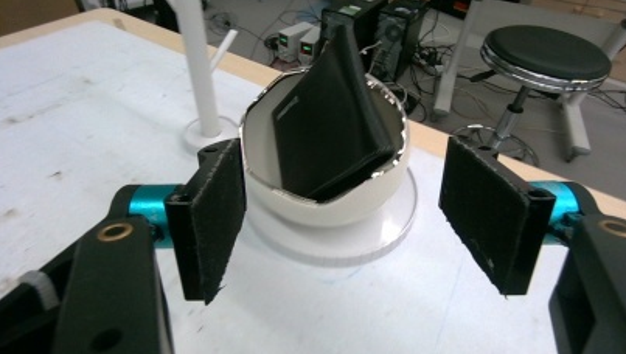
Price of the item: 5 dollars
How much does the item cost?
5 dollars
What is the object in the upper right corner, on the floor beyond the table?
A round black stool
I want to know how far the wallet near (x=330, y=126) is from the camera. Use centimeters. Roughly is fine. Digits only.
24
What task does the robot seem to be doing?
It seems to be placing a black wallet into, or taking it out of, a round white holder.
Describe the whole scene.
Two black gripper fingers with teal parts are open on either side of a round white container with a black wallet-like item in it. The container stands on a white tabletop with a wooden edge, next to a white post. Beyond the table are a black stool, some electronic equipment and tangled cables on the floor.
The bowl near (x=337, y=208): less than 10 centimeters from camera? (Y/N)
N
